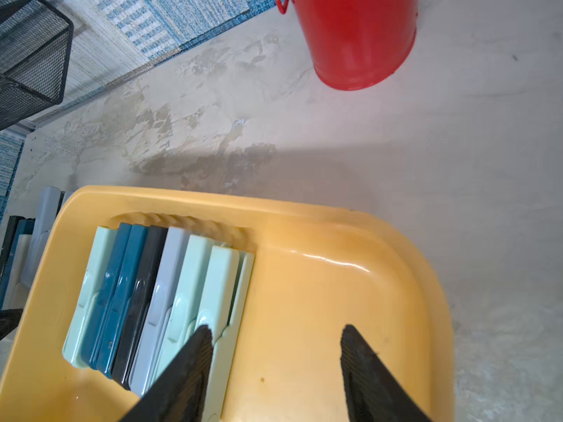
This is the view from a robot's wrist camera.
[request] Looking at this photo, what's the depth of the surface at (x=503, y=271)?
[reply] 6.0 in
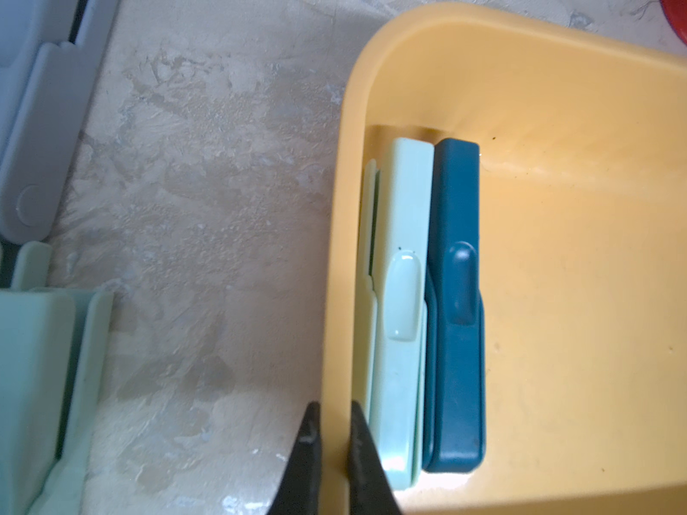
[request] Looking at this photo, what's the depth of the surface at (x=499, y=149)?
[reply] 6.7 in
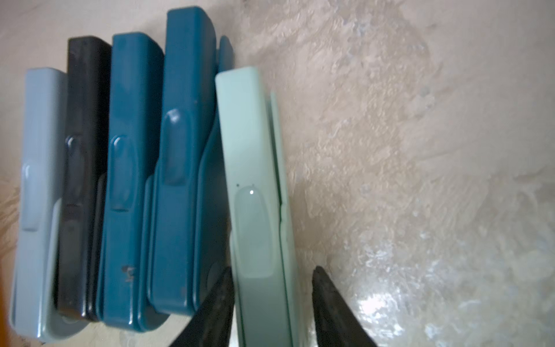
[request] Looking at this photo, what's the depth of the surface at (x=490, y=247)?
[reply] 3.8 in
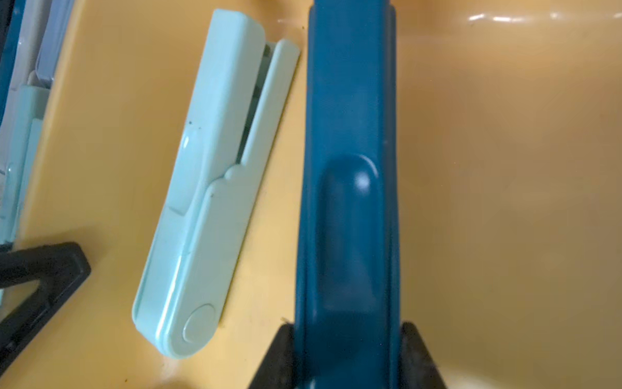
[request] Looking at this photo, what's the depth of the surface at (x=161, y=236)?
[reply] 6.5 in
